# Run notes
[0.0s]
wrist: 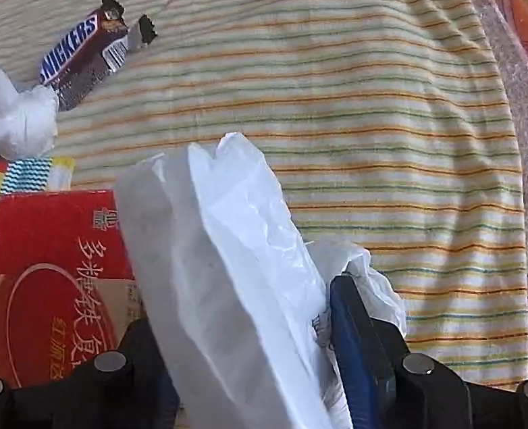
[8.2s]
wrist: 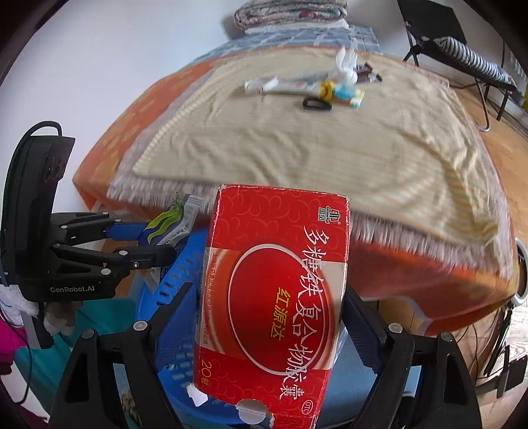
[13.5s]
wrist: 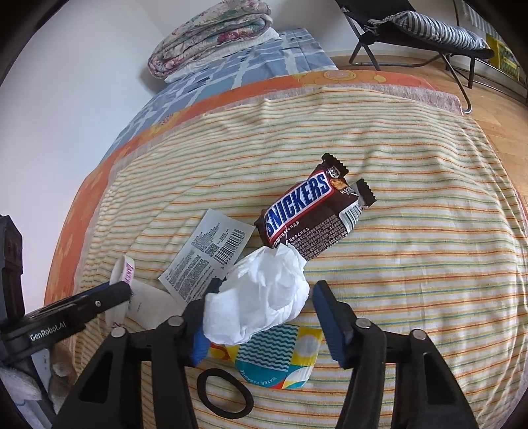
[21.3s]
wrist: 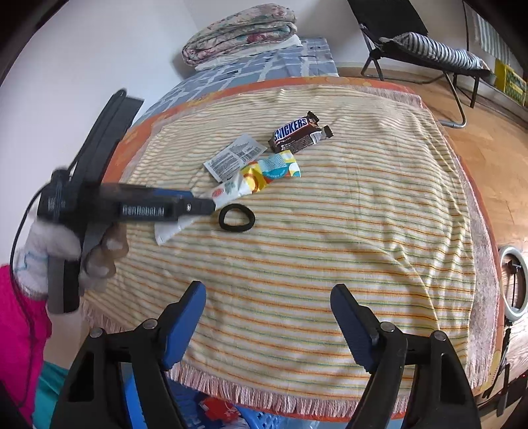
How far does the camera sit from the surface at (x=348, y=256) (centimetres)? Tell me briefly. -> The surface at (x=348, y=256) is at a depth of 16.9 cm.
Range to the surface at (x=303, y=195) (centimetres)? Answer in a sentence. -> From the lens, the surface at (x=303, y=195) is about 21.4 cm away.
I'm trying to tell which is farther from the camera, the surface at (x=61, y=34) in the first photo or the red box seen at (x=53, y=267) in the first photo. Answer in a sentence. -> Of the surface at (x=61, y=34) in the first photo and the red box seen at (x=53, y=267) in the first photo, the more distant from the viewpoint is the surface at (x=61, y=34) in the first photo.
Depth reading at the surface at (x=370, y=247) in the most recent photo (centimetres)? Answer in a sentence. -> From where the picture was taken, the surface at (x=370, y=247) in the most recent photo is about 16.6 cm away.
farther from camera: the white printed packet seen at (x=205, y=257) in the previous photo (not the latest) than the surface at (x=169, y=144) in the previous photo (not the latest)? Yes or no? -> No.
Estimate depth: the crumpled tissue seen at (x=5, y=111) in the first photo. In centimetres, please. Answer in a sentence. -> The camera sees the crumpled tissue seen at (x=5, y=111) in the first photo at a depth of 17.0 cm.
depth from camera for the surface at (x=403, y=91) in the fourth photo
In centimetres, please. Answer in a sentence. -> From the lens, the surface at (x=403, y=91) in the fourth photo is about 32.4 cm away.
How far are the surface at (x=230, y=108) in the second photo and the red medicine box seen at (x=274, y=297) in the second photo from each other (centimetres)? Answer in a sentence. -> Between the surface at (x=230, y=108) in the second photo and the red medicine box seen at (x=274, y=297) in the second photo, the distance is 30.2 cm.
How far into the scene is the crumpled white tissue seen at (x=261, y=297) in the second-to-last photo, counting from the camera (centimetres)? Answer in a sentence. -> From the lens, the crumpled white tissue seen at (x=261, y=297) in the second-to-last photo is about 8.0 cm away.
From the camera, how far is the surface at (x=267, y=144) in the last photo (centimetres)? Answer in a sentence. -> The estimated depth of the surface at (x=267, y=144) in the last photo from the camera is 27.0 cm.
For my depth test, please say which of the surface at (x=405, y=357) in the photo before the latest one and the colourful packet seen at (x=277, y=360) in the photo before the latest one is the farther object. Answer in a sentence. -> Looking at the surface at (x=405, y=357) in the photo before the latest one and the colourful packet seen at (x=277, y=360) in the photo before the latest one, the one further back is the colourful packet seen at (x=277, y=360) in the photo before the latest one.
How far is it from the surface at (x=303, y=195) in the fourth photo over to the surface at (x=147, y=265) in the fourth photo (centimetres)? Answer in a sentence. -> Measured point to point, the surface at (x=303, y=195) in the fourth photo and the surface at (x=147, y=265) in the fourth photo are 20.6 cm apart.
